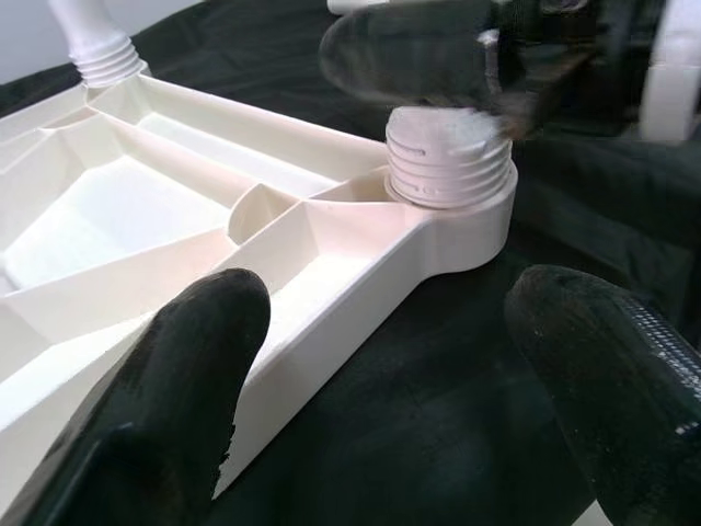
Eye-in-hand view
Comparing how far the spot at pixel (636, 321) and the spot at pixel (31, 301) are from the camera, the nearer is the spot at pixel (636, 321).
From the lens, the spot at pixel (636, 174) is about 24.9 centimetres away.
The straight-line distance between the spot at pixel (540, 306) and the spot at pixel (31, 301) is 20.1 centimetres.
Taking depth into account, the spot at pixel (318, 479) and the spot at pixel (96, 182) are 25.6 centimetres apart.
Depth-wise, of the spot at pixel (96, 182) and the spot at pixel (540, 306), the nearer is the spot at pixel (540, 306).
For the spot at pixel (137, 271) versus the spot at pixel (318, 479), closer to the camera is the spot at pixel (318, 479).
